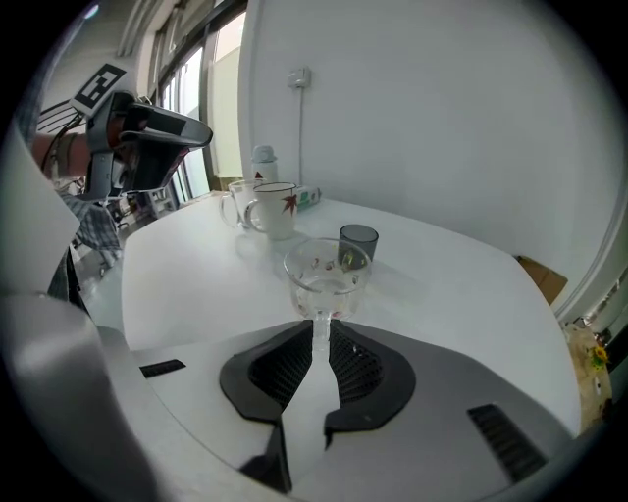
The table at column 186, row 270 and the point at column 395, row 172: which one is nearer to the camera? the table at column 186, row 270
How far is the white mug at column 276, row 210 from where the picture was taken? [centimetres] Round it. 23 cm
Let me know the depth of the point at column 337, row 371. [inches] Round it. 4 in
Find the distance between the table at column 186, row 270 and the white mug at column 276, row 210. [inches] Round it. 7 in
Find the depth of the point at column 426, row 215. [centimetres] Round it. 49 cm
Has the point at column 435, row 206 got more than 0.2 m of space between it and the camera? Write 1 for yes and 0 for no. 1
